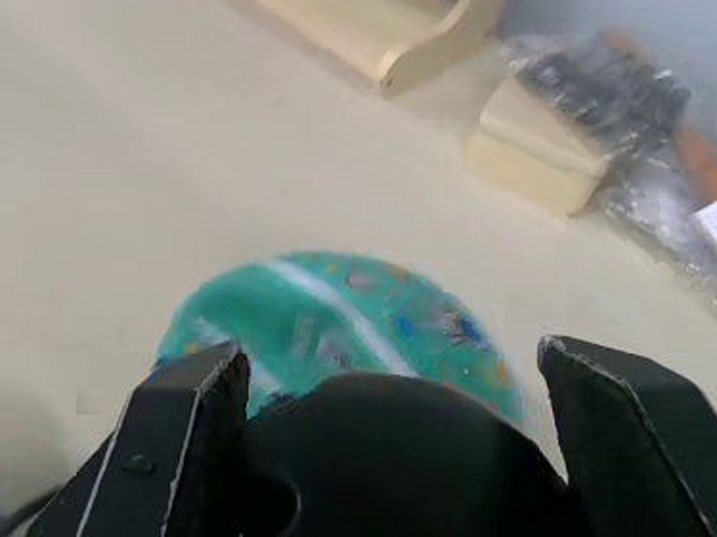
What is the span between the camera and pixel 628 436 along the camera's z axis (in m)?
0.072

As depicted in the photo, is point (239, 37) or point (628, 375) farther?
point (239, 37)

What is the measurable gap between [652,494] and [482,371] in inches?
9.34

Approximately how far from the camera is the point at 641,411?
0.070m

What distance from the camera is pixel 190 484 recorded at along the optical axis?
0.214ft

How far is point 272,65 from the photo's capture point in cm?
67.3

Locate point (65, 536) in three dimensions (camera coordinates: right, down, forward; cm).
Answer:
(-2.4, 2.2, 5.8)

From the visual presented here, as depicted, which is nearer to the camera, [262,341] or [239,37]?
[262,341]

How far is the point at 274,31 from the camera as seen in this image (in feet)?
2.337

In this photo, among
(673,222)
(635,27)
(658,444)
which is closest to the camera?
(658,444)

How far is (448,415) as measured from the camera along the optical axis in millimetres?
82

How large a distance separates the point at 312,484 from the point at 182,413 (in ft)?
0.051

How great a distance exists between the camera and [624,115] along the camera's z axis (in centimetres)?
60.7

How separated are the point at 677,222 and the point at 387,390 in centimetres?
55.3

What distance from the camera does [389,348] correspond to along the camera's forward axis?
0.283m

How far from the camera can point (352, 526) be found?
2.81 inches

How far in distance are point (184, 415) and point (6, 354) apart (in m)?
0.399

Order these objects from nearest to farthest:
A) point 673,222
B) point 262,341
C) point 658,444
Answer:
point 658,444, point 262,341, point 673,222

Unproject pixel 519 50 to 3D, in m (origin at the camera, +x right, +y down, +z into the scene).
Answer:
(0.136, -0.186, 0.664)

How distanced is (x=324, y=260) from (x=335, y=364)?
0.045 m

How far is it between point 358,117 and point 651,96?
23.6 centimetres

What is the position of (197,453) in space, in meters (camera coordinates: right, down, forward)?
(-0.015, 0.018, 0.069)

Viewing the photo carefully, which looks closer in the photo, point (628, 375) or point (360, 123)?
point (628, 375)
